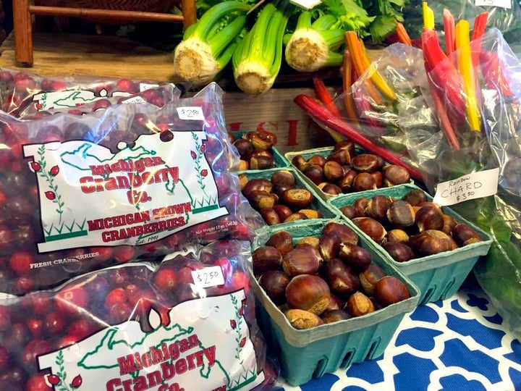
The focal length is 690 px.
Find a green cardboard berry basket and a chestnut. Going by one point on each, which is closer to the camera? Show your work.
Green cardboard berry basket: at (331, 335), depth ≈ 52.5 cm
Chestnut: at (432, 242), depth ≈ 61.8 cm
Compare the depths: 52.5 < 61.8
Closer to the camera: green cardboard berry basket
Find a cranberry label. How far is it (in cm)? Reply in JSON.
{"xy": [122, 190], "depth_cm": 51.6}
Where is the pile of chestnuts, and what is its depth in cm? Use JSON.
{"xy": [323, 276], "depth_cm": 58.3}
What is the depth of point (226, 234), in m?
0.567
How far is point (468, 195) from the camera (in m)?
0.690
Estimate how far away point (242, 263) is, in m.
0.545
